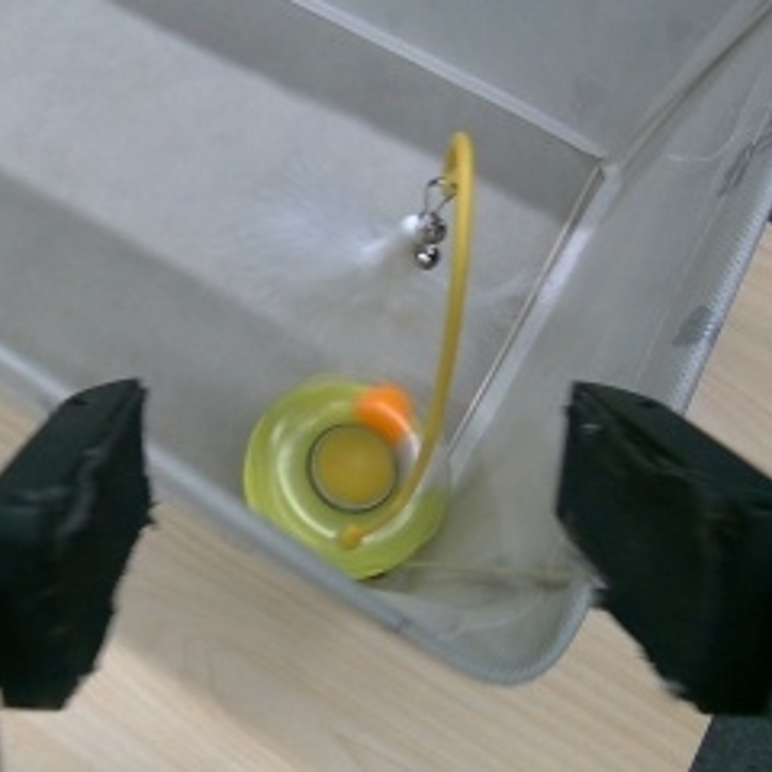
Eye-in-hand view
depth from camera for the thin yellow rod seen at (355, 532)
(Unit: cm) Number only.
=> 29
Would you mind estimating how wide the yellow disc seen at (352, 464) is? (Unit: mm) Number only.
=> 36
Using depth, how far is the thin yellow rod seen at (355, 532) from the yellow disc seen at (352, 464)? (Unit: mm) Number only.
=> 28
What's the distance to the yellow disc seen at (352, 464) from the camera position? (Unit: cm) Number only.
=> 30
